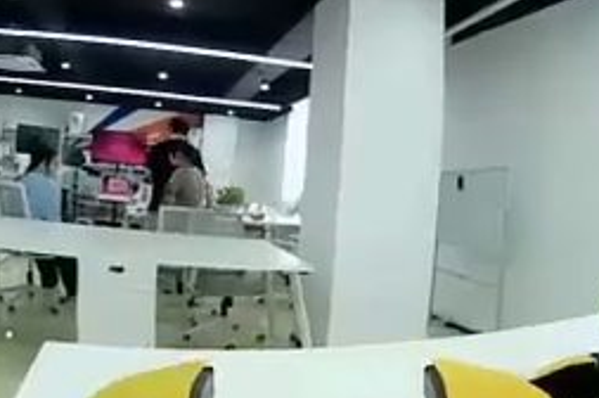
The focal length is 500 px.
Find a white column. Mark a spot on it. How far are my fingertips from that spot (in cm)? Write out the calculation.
Where the fingertips would meet: at (301, 331), depth ~ 12.4 cm
White column: at (379, 48), depth ~ 301.2 cm
Forward = object depth - fingertip depth = 301.2 - 12.4 = 288.8 cm
Right of the fingertips ~ 42.5 cm
Down from the fingertips ~ -59.7 cm
Straight-line distance = sqrt(forward**2 + right**2 + down**2) = sqrt(288.8**2 + 42.5**2 + (-59.7)**2) = 298.0 cm
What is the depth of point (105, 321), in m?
2.206
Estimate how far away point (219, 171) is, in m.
5.276
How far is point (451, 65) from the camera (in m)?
4.207
